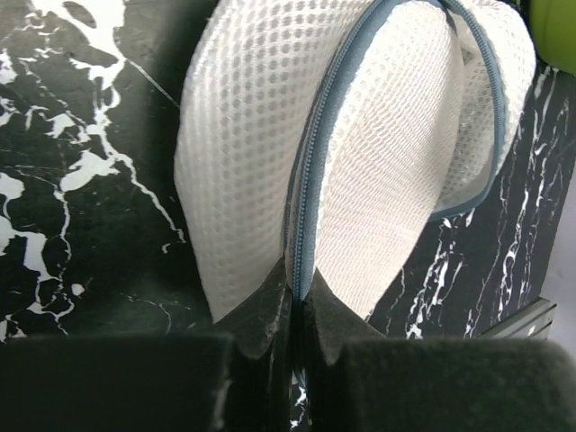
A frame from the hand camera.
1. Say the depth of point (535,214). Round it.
40 centimeters
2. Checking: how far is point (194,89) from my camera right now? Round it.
12 centimeters
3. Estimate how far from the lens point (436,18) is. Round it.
13 centimeters
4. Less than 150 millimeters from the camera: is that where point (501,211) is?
no
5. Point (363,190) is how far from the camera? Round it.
15 centimeters
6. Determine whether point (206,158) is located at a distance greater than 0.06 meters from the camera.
yes
